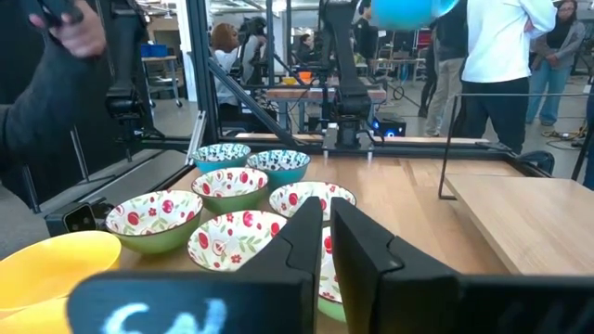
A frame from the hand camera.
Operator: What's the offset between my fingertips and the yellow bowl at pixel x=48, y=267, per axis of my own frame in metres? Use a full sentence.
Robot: Seen from the gripper's frame, the fingertips reach the yellow bowl at pixel x=48, y=267 by moving 0.289 m to the left, 0.168 m down and 0.178 m forward.
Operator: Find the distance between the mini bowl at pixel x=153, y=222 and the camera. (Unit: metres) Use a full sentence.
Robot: The depth of the mini bowl at pixel x=153, y=222 is 0.427 m.
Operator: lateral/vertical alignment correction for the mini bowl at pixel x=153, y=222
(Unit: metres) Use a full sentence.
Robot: Aligning the claw with the mini bowl at pixel x=153, y=222 in the gripper's own frame takes 0.214 m to the left and 0.168 m down.
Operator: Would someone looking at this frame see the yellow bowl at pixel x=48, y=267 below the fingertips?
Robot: Yes.
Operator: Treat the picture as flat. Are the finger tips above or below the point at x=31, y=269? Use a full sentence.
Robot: In the picture, the finger tips are above the point at x=31, y=269.
